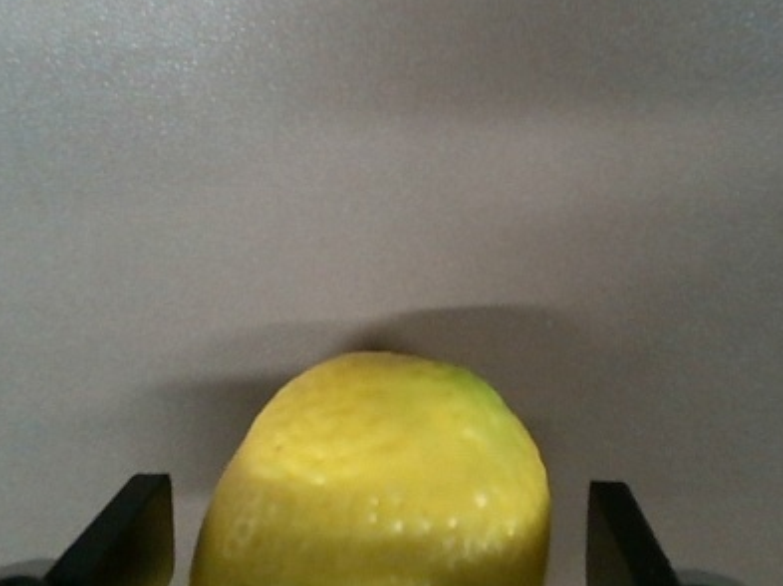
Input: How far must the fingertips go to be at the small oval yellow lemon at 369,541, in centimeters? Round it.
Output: ~5 centimeters
